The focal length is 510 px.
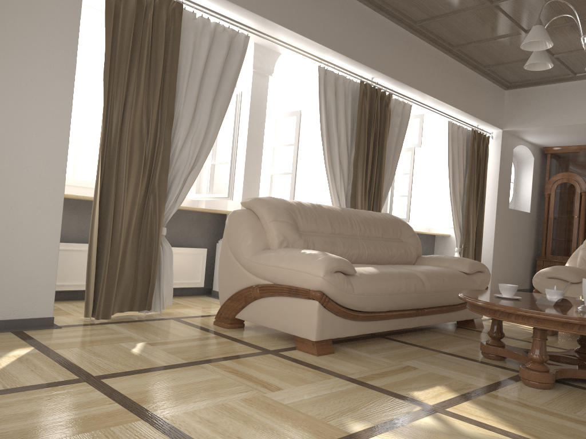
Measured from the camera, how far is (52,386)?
77.1 inches

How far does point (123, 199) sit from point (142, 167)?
268mm

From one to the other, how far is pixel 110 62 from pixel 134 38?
235 mm

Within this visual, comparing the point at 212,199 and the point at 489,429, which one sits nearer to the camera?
the point at 489,429

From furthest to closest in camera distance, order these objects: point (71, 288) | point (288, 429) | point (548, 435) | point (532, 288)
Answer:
point (532, 288) → point (71, 288) → point (548, 435) → point (288, 429)

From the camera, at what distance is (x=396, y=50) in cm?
520

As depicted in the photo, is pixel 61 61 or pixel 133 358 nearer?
pixel 133 358

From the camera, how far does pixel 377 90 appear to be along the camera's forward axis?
5.13 meters

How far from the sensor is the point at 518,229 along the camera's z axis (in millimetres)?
7583

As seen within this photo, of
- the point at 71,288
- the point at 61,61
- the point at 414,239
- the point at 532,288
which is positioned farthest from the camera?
the point at 532,288

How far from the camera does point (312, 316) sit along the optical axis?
2799mm

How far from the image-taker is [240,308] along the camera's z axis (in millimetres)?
3219

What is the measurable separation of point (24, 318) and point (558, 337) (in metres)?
3.82

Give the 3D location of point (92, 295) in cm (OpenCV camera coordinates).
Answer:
(-126, 48, 318)

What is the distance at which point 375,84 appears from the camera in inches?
203

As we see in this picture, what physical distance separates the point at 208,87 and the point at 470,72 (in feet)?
12.8

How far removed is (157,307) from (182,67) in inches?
68.3

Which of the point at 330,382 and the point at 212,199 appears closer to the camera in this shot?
the point at 330,382

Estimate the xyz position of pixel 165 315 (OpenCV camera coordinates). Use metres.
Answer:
(-0.90, 0.68, 3.59)

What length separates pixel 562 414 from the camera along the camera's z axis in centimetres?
214

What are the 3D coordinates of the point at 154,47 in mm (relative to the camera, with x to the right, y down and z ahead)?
(-932, -1159, 3421)

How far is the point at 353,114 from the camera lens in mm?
5049

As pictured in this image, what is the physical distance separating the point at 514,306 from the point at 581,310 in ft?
1.27
